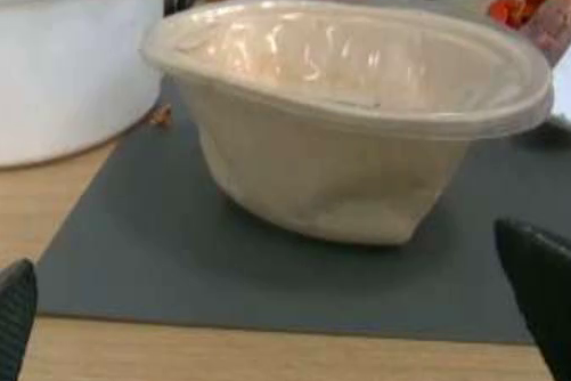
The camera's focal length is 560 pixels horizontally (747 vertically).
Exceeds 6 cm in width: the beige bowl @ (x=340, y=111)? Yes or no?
Yes
